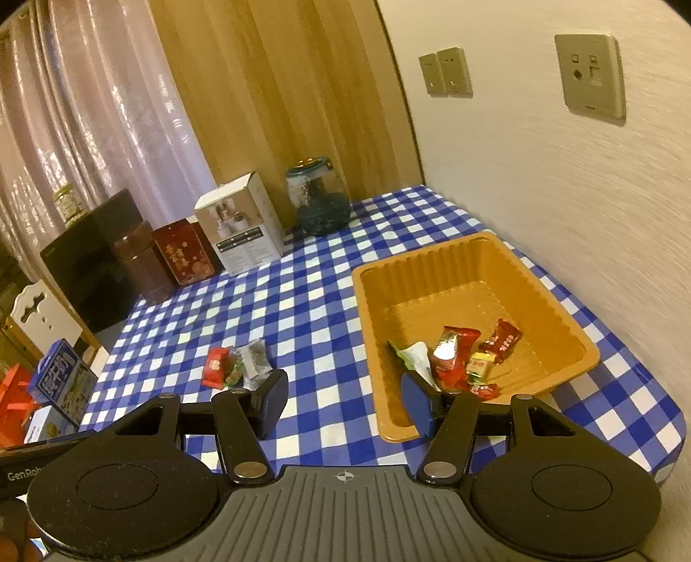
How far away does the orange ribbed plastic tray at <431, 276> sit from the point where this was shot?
18.1 in.
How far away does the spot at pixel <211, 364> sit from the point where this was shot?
18.0 in.
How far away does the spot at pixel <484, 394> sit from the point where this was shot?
11.6 in.
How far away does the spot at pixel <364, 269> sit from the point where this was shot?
17.9 in.
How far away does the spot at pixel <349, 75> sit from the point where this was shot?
25.2 in.
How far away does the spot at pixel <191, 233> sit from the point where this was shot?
26.8 in.
